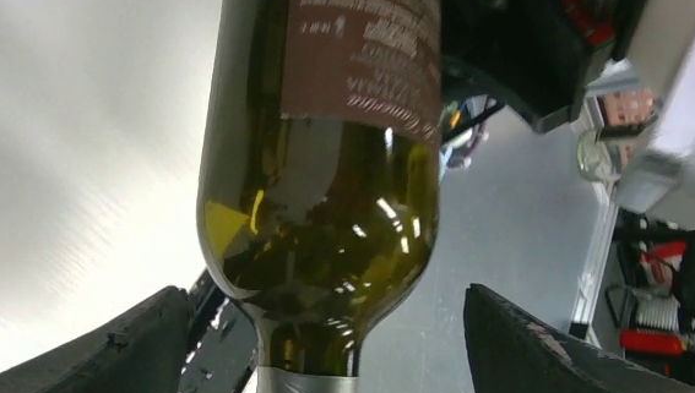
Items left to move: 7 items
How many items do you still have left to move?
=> You have 7 items left to move.
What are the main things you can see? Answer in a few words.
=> Upside-down glass bottle, black gripper fingers, pale surface, background clutter
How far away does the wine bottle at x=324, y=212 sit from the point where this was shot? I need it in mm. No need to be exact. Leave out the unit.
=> 130
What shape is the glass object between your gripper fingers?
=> It is a cylinder with rounded shoulders that taper to a narrow neck.
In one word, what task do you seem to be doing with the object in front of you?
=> Grasping
